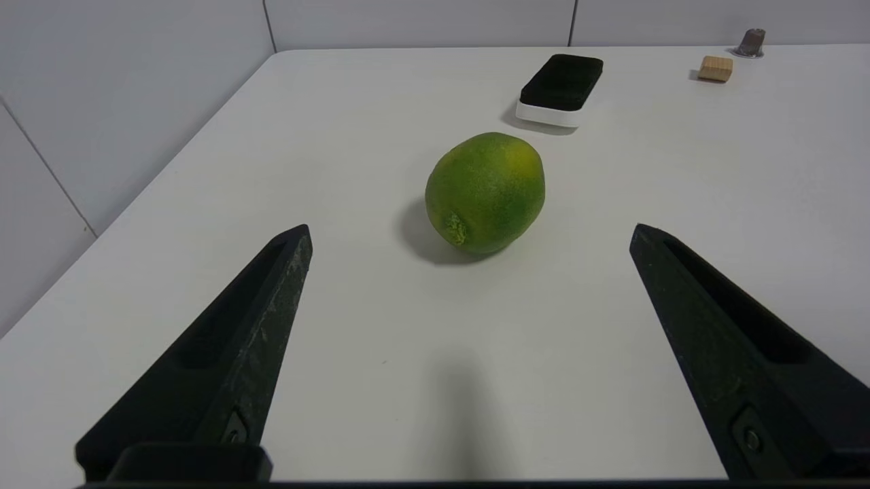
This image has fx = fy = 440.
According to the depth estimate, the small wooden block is 475 mm from the camera.
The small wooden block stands 17 mm high.
